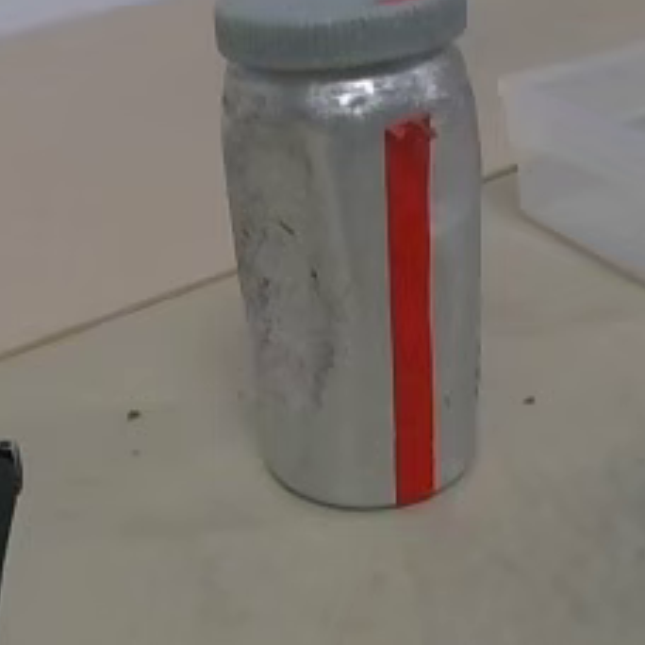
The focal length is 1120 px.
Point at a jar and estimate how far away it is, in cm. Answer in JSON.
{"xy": [357, 267], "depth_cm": 22.3}
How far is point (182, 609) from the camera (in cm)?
23.0
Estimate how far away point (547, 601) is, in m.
0.221
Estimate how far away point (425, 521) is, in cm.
24.6
